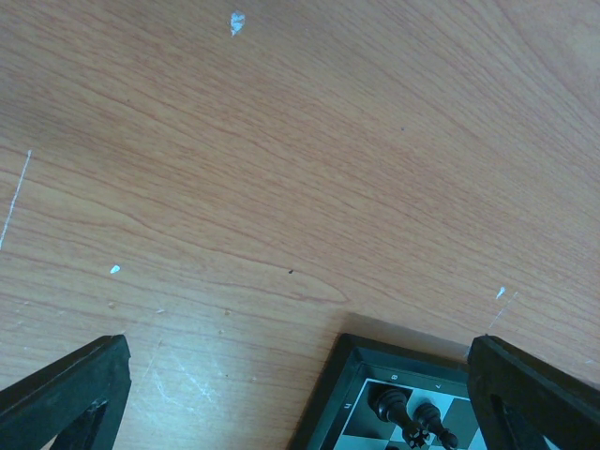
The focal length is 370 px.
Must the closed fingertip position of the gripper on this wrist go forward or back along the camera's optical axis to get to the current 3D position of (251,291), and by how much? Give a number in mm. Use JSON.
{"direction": "forward", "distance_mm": 72}

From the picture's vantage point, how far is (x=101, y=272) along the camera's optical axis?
0.473 feet

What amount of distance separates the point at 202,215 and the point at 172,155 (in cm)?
2.7

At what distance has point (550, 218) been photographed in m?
0.221

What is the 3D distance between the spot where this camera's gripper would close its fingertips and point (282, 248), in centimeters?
7.7

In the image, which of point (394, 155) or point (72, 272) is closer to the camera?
point (72, 272)

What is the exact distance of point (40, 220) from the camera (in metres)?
0.133

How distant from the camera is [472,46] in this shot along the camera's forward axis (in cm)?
17.5

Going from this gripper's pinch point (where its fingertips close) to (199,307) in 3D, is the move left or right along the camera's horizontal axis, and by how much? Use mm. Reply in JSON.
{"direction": "left", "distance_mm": 44}

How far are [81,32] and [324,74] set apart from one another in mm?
91

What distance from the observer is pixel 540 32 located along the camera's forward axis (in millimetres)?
186

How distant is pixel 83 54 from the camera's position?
0.412 feet

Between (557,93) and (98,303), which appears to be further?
(557,93)

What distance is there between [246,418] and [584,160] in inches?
9.61

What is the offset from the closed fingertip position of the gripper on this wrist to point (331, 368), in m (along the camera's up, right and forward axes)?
(-0.038, 0.017, 0.091)

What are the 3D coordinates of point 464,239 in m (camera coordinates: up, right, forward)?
(-0.007, 0.093, 0.203)

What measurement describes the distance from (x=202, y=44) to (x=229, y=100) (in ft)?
0.073

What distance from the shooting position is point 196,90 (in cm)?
14.0

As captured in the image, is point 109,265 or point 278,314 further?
point 278,314

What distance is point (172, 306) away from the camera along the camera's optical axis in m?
0.157

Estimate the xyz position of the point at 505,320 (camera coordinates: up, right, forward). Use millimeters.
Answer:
(-59, 132, 230)

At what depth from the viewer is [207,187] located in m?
0.150

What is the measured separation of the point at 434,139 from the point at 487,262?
8.3 centimetres

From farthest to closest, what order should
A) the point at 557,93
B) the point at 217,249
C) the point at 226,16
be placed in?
the point at 557,93, the point at 217,249, the point at 226,16

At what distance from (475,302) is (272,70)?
17.4 centimetres

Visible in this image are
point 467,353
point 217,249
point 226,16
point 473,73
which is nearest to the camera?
point 226,16

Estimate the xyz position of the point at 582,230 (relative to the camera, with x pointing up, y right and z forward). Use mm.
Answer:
(-2, 184, 233)
